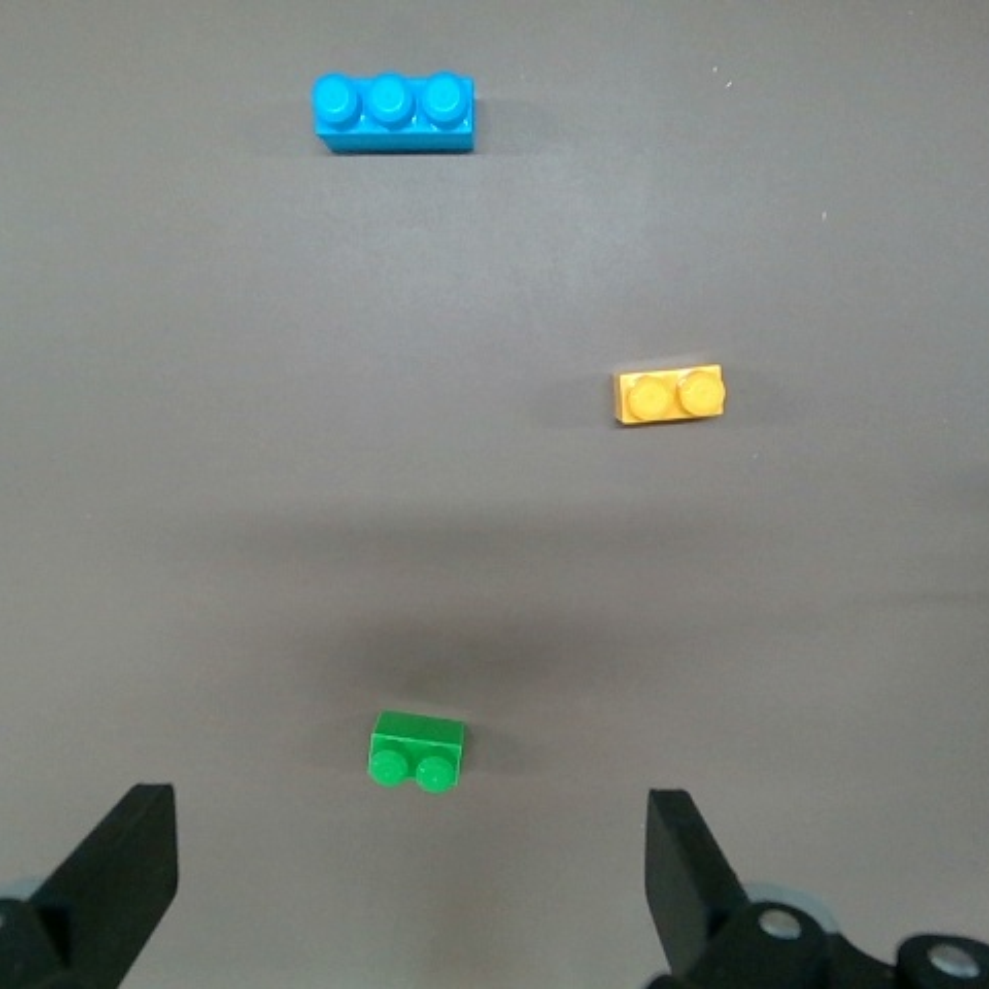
**Question:** Of the blue three-stud brick @ (394, 110) and the green two-stud brick @ (419, 753), which sits deeper in the scene?
A) the green two-stud brick B) the blue three-stud brick
**Answer:** A) the green two-stud brick

**Question:** Please work out how wide the green two-stud brick @ (419, 753) is.
A) 4 cm B) 3 cm C) 7 cm
**Answer:** A) 4 cm

**Question:** From end to end, how long is the green two-stud brick @ (419, 753)?
A) 7 cm B) 5 cm
**Answer:** A) 7 cm

**Question:** Estimate the distance from the camera to the yellow block.
A) 149 cm B) 48 cm C) 85 cm
**Answer:** B) 48 cm

